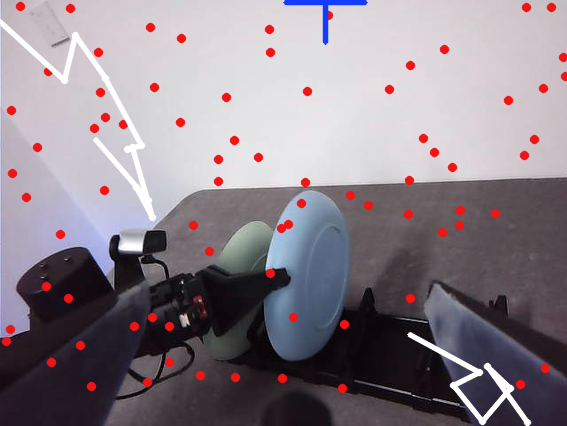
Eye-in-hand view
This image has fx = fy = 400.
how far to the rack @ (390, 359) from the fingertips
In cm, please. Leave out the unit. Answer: 43.8
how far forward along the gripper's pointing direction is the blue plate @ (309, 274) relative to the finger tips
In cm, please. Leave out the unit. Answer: 25.8
